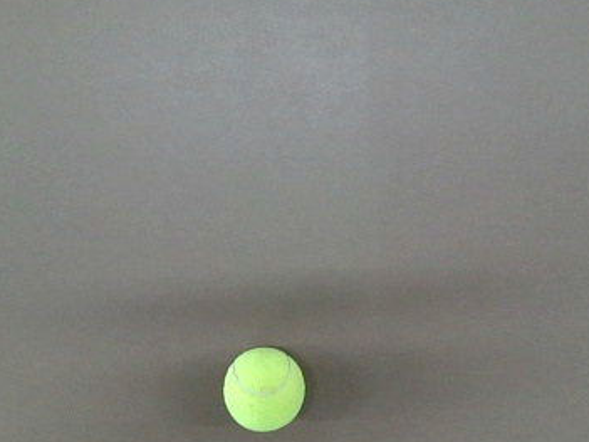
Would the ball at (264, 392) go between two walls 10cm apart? Yes
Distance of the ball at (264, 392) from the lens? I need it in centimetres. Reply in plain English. The estimated depth of the ball at (264, 392) from the camera is 49.5cm.
